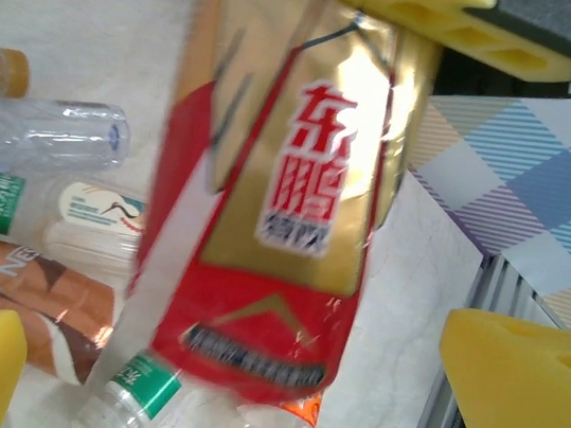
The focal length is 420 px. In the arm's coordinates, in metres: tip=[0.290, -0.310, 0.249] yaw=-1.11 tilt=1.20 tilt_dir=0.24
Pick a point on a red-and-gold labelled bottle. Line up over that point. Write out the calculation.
Red-and-gold labelled bottle: pixel (299, 195)
Spot straight below the gripper: (204, 350)
Error right in the image ≈ 0.004 m
Error up in the image ≈ 0.025 m
Image right, in the arm's axes = (cos(yaw), sin(yaw)) = (cos(-1.11), sin(-1.11)) = (0.445, -0.896)
Image up, in the arm's axes = (-sin(yaw), cos(yaw)) = (0.896, 0.445)
Move = error right * image right + error up * image up = 0.004 * (0.445, -0.896) + 0.025 * (0.896, 0.445) = (0.024, 0.008) m
Target = tip + move = (0.290, -0.310) + (0.024, 0.008) = (0.314, -0.302) m
Length of the move = sqrt(0.024^2 + 0.008^2) = 0.025 m
Lined up already (within 0.02 m)? 0.025 >= 0.02, so no
